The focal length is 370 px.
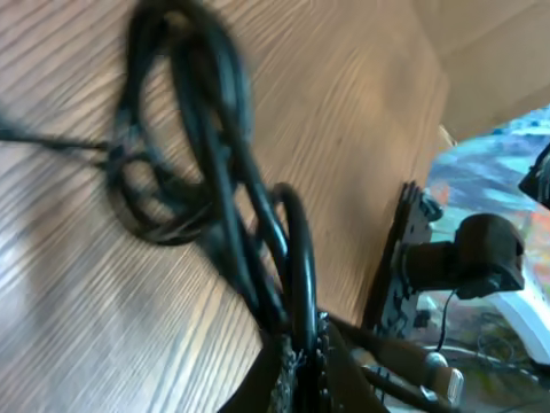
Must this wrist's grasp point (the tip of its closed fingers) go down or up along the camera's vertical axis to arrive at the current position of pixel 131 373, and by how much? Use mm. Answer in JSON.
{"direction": "down", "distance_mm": 81}

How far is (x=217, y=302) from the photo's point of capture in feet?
1.051

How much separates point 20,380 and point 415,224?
1.567ft

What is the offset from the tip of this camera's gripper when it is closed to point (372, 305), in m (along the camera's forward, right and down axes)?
(0.359, 0.114, 0.089)

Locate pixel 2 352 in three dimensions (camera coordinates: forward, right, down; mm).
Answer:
(223, -152, 82)

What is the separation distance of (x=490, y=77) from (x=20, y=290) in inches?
36.21

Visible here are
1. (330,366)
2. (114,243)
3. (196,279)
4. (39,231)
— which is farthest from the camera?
(196,279)

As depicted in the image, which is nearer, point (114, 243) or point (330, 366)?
point (330, 366)

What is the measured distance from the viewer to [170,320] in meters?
0.290

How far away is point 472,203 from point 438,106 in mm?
460

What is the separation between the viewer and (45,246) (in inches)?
9.72

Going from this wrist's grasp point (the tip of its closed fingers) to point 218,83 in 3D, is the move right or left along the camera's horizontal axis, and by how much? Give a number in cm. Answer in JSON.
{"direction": "left", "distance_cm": 2.5}

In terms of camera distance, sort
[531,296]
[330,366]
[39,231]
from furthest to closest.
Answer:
[531,296]
[39,231]
[330,366]

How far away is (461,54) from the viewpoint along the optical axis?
791 millimetres

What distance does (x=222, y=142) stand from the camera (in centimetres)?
11.1

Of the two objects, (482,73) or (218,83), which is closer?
(218,83)

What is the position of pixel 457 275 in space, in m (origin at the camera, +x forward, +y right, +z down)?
(0.399, 0.205, 0.078)

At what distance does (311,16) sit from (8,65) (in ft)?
1.195

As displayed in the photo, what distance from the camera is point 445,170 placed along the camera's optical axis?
1.036m

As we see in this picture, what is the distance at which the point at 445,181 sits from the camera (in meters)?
1.066

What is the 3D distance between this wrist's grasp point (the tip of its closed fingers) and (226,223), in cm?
4.1

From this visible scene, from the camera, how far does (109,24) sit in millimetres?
304

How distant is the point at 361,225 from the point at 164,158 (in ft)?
0.905

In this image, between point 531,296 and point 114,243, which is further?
point 531,296

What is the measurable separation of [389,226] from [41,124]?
427 mm

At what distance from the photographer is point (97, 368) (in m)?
0.253

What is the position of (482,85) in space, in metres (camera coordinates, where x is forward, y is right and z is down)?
(0.818, 0.483, -0.281)
